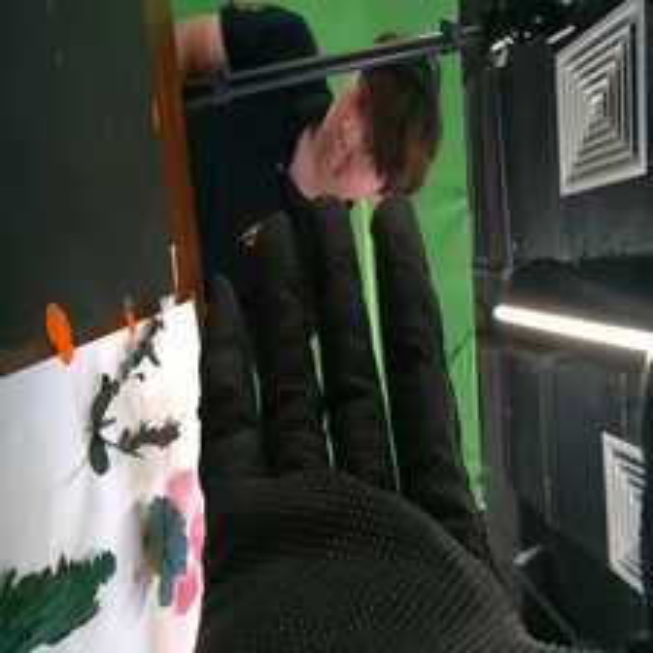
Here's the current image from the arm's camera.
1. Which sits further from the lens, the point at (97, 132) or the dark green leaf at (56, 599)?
The point at (97, 132) is deeper.
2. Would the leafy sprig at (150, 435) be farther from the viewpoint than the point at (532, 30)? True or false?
False.
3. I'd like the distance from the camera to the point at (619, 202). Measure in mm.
About 1521 mm from the camera.
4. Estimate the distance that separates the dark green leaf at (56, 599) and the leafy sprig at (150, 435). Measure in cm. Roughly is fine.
They're about 12 cm apart.
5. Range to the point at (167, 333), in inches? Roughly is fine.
I'd say 14 in.
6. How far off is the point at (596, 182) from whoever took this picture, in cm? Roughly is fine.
About 160 cm from the camera.
